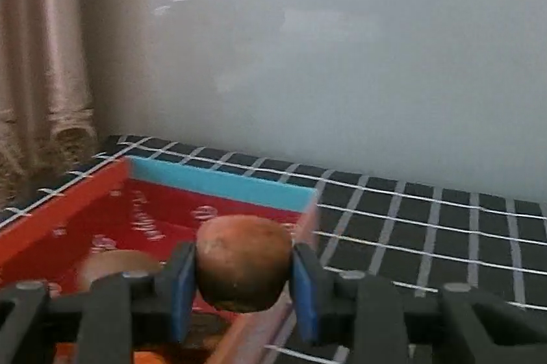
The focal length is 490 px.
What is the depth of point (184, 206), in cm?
38.5
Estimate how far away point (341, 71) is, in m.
0.495
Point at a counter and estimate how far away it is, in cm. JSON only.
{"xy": [482, 259], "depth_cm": 34.3}
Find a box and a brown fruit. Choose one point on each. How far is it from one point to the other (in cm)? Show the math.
Box: pixel (214, 182), depth ~ 36.8 cm
Brown fruit: pixel (243, 264), depth ~ 12.0 cm
Gap in the image plane ~ 2.3 cm
Depth gap = 36.8 - 12.0 = 24.8 cm
Straight-line distance = sqrt(gap in the image plane**2 + depth gap**2) = sqrt(2.3**2 + 24.8**2) = 24.9 cm
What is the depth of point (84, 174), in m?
0.488
